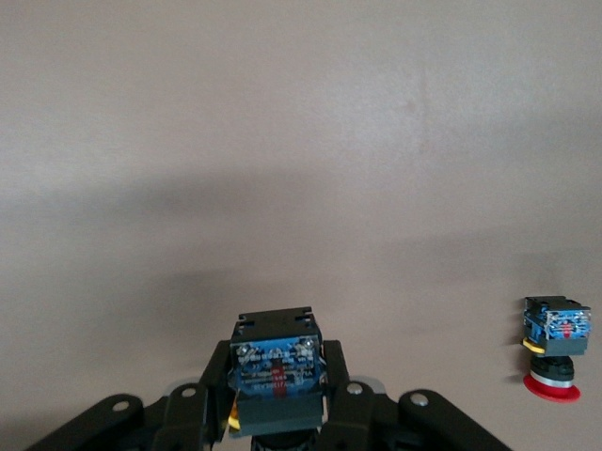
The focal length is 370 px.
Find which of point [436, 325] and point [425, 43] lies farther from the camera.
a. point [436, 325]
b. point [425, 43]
a

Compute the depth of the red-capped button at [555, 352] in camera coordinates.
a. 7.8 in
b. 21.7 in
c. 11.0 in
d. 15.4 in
c

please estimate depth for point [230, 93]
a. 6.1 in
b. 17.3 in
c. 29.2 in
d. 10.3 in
d

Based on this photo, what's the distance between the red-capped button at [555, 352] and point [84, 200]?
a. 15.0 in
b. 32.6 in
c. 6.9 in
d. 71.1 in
a

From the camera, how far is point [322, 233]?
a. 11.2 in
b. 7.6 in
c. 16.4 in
a

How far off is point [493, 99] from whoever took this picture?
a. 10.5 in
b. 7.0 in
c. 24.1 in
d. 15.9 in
a

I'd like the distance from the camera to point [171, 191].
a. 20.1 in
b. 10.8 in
b

